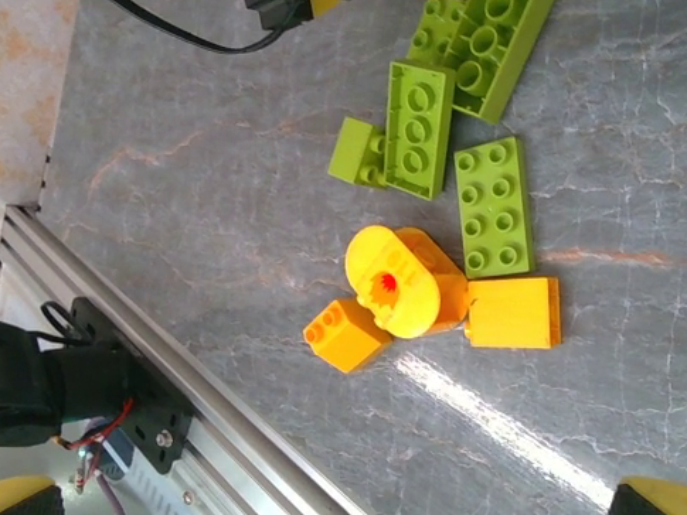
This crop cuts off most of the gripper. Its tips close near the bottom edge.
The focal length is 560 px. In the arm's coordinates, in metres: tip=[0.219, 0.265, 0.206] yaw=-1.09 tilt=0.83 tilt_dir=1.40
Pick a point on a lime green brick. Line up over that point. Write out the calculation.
Lime green brick: at (495, 220)
Spot straight below the gripper: (624, 376)
Gap right in the image: about -0.051 m
Gap up in the image: about 0.071 m
Image right, in the arm's axes = (cos(yaw), sin(yaw)) = (cos(-1.09), sin(-1.09)) = (0.462, -0.887)
Image up, in the arm's axes = (-sin(yaw), cos(yaw)) = (0.887, 0.462)
Move = gap right * image right + gap up * image up = -0.051 * (0.462, -0.887) + 0.071 * (0.887, 0.462) = (0.039, 0.078) m
Target = tip + move = (0.219, 0.265) + (0.039, 0.078) = (0.258, 0.343) m
Distance to move = sqrt(0.039^2 + 0.078^2) = 0.087 m
Lined up before moving (within 0.02 m)? 0.087 >= 0.02, so no
